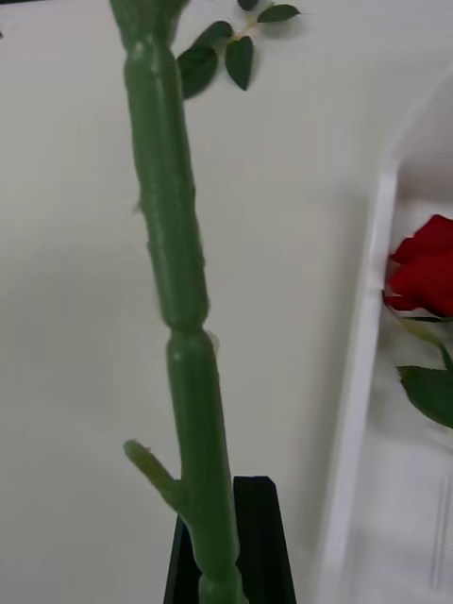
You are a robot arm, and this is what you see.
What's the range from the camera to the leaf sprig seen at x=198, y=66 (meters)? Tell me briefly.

The depth is 0.386 m.

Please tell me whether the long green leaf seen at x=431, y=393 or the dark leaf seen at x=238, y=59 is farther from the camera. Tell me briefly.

The dark leaf, by depth.

